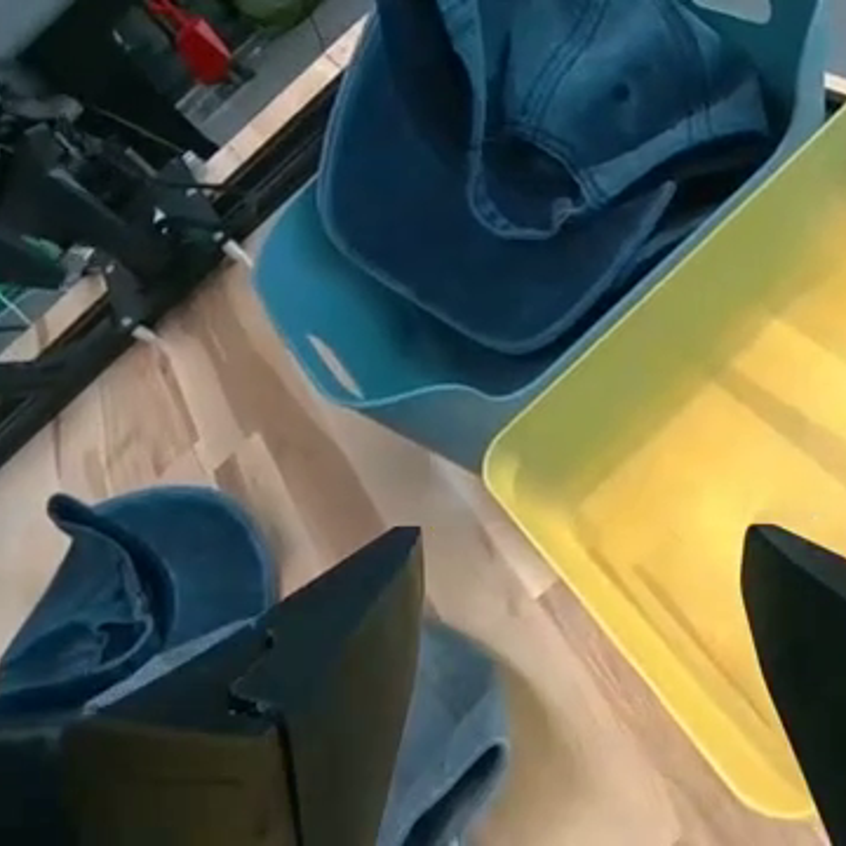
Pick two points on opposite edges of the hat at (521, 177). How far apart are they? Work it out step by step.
True span ≈ 19.1 cm
Edges: (320, 177), (699, 177)
Span in the image = 699 - 320 = 379 px
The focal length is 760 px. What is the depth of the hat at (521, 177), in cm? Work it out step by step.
Distance = focal length * true span / span in the image = 760 * 19.1 / 379 = 38.3 cm
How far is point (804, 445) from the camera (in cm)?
33.3
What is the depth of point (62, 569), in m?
0.522
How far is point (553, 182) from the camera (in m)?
0.401
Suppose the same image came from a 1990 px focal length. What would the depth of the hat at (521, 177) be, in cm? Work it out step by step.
Distance = focal length * true span / span in the image = 1990 * 19.1 / 379 = 100.3 cm
